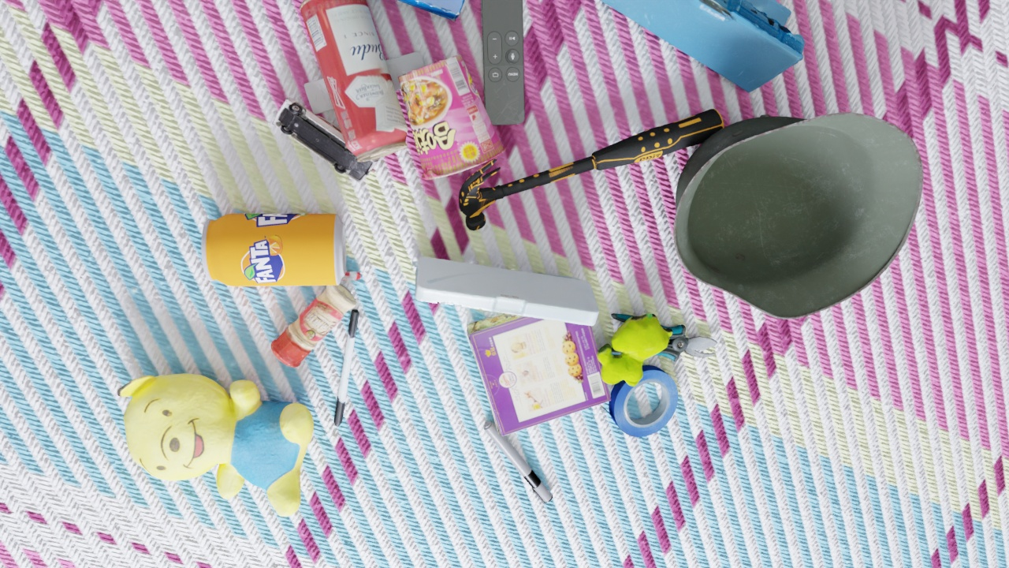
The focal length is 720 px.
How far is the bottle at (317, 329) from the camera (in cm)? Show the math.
Endpoints: (277, 359), (348, 289)
Physical size ~ 11.5 cm
Size in pixels = sqrt((348 - 277)**2 + (359 - 289)**2) = 100 px
Distance = focal length * physical size / size in pixels = 720 * 11.5 / 100 = 82.8 cm
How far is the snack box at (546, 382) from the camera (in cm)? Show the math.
Endpoints: (482, 380), (596, 345)
Physical size ~ 14.6 cm
Size in pixels = sqrt((596 - 482)**2 + (380 - 345)**2) = 119 px
Distance = focal length * physical size / size in pixels = 720 * 14.6 / 119 = 88.3 cm
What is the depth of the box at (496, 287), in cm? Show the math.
Endpoints: (415, 278), (597, 304)
Physical size ~ 20.4 cm
Size in pixels = sqrt((597 - 415)**2 + (304 - 278)**2) = 184 px
Distance = focal length * physical size / size in pixels = 720 * 20.4 / 184 = 79.8 cm
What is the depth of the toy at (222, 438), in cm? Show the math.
Endpoints: (118, 393), (307, 451)
Physical size ~ 22.9 cm
Size in pixels = sqrt((307 - 118)**2 + (451 - 393)**2) = 198 px
Distance = focal length * physical size / size in pixels = 720 * 22.9 / 198 = 83.3 cm
